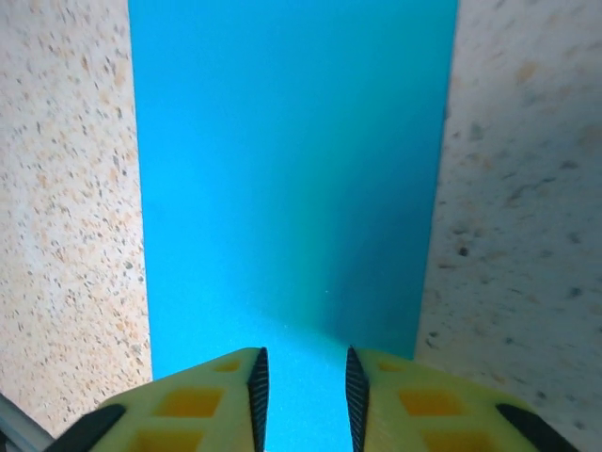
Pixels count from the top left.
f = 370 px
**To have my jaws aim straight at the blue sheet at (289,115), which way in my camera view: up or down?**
Up

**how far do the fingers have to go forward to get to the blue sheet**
3.3cm

